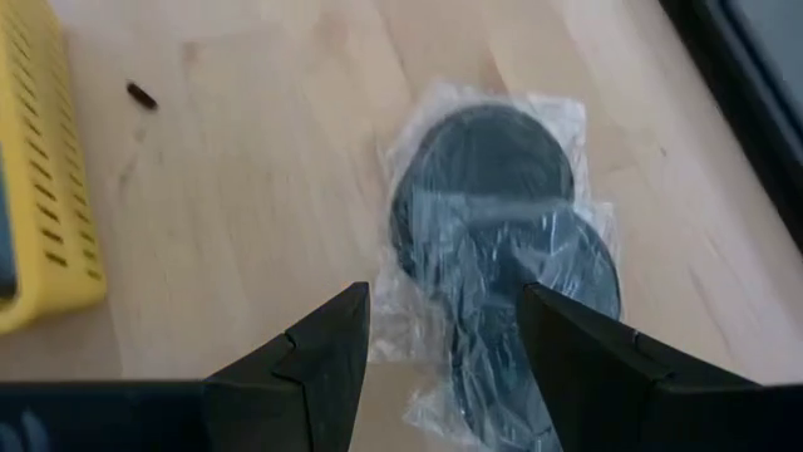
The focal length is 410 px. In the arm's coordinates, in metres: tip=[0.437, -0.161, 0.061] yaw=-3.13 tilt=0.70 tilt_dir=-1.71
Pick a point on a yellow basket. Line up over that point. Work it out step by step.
Yellow basket: at (57, 283)
Where the gripper would land: (412, 322)
Offset right in the picture ~ -0.111 m
Offset up in the picture ~ 0.005 m
Picture right, in the arm's axes = (cos(yaw), sin(yaw)) = (cos(-3.13), sin(-3.13)) = (-1.000, -0.012)
Picture up, in the arm's axes = (-sin(yaw), cos(yaw)) = (0.012, -1.000)
Move = offset right * picture right + offset up * picture up = -0.111 * (-1.000, -0.012) + 0.005 * (0.012, -1.000) = (0.111, -0.004) m
Target = tip + move = (0.437, -0.161) + (0.111, -0.004) = (0.548, -0.165) m
Distance to move = sqrt(0.111**2 + (-0.004)**2) = 0.111 m
Lined up before moving (within 0.02 m)? 0.111 >= 0.02, so no
